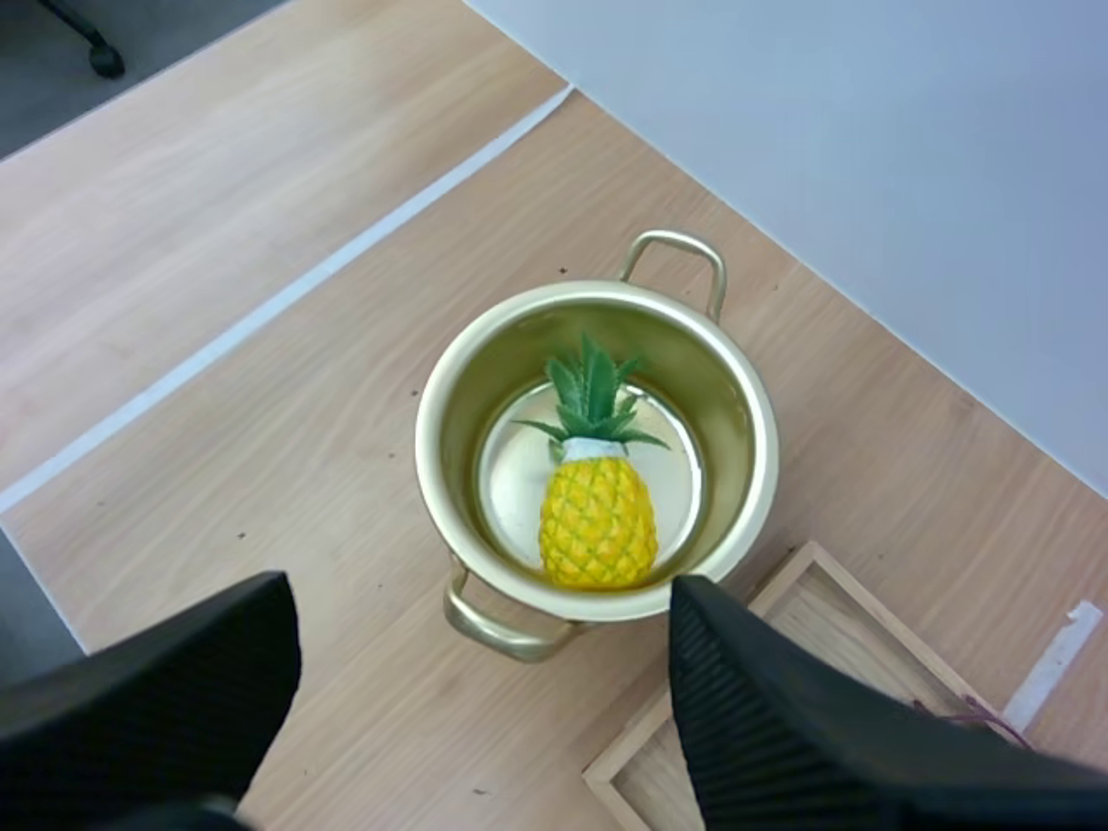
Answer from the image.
Camera distance of the wooden tray?
(1) 34.0 centimeters
(2) 70.3 centimeters
Answer: (1)
Tell me how wide the pot is.
(1) 3.7 centimeters
(2) 33.9 centimeters
(3) 7.7 centimeters
(4) 16.2 centimeters
Answer: (4)
Which has the lower depth value, the pineapple or the pot?
(1) the pineapple
(2) the pot
Answer: (1)
